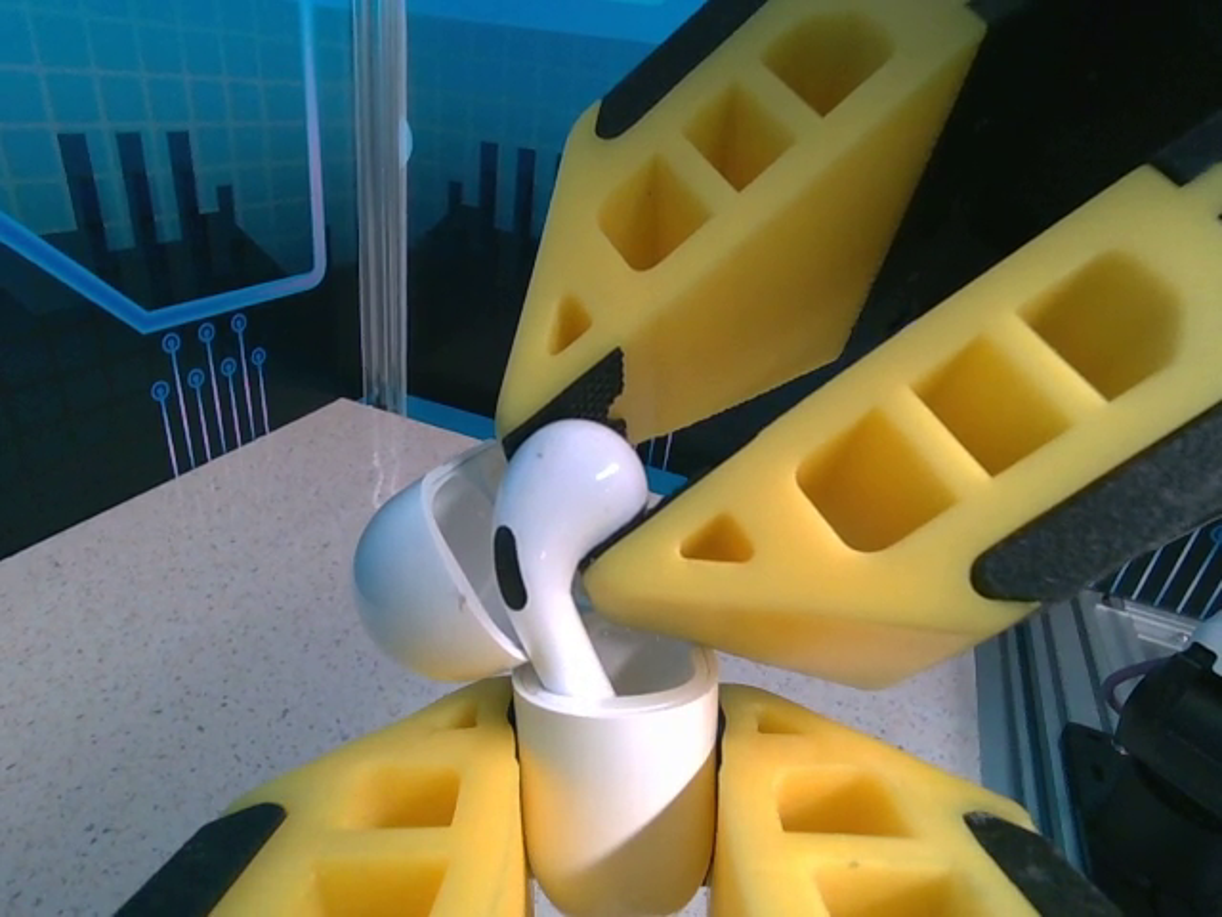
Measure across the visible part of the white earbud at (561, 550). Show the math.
Real size ≈ 2.5 cm
Edge pixels: (539, 677), (585, 422)
Size in the image = √((585 − 539)² + (677 − 422)²) = 259 px
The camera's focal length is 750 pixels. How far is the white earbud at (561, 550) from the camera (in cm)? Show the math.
Distance = focal length × real size / size in the image = 750 × 2.5 / 259 = 7.2 cm
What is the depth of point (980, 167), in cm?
9.3
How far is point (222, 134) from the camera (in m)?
0.636
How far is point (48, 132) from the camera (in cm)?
51.3
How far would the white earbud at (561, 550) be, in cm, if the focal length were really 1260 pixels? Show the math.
Distance = focal length × real size / size in the image = 1260 × 2.5 / 259 = 12.2 cm
